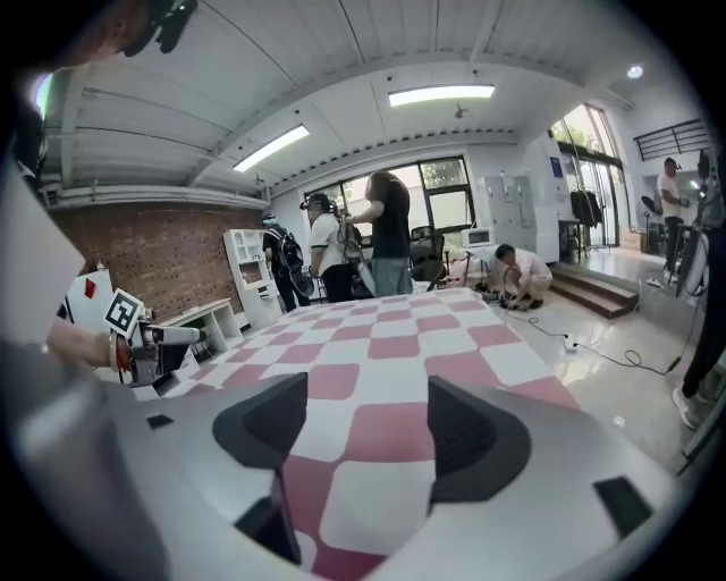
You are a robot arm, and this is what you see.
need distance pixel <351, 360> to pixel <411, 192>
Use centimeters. 380.5 centimeters
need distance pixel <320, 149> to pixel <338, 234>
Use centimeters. 246.6 centimeters
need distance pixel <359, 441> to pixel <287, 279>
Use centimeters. 231.8 centimeters
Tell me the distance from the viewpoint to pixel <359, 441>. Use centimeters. 15.1 centimeters
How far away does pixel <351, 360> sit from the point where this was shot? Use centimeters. 31.0 centimeters
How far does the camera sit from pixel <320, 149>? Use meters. 2.503 meters
